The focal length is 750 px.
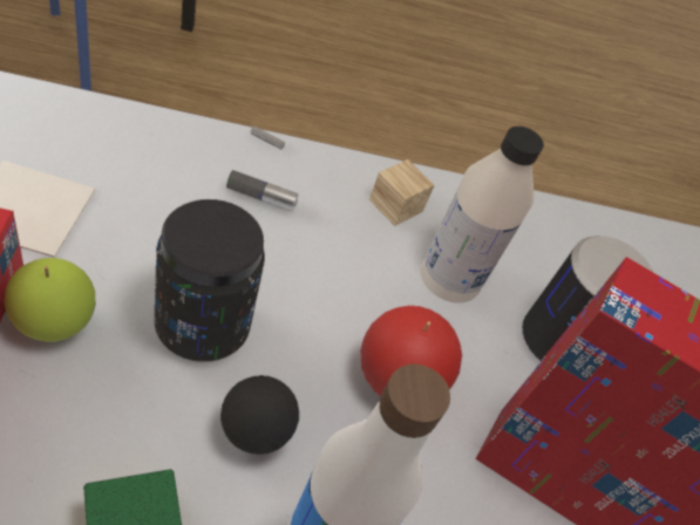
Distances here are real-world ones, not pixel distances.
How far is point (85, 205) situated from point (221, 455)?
0.848 ft

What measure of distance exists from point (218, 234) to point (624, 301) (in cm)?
27.1

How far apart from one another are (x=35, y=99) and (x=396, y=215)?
0.359 metres

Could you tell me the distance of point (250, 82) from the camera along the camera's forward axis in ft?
7.425

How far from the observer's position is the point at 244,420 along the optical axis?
51.5 cm

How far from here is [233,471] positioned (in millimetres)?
541

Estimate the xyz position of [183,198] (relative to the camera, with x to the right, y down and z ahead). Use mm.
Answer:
(-151, -58, 691)

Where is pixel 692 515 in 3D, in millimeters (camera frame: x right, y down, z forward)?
(231, 170, 495)

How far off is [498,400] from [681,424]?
0.195 meters

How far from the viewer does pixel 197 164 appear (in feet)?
2.364

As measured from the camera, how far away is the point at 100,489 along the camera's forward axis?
480 mm

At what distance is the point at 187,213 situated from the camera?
531 mm

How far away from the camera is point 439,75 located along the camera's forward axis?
250.1 cm

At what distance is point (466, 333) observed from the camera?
0.666 meters

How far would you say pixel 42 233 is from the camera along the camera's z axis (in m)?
0.630

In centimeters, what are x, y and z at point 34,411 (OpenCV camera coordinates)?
(-22.4, 10.6, 53.7)
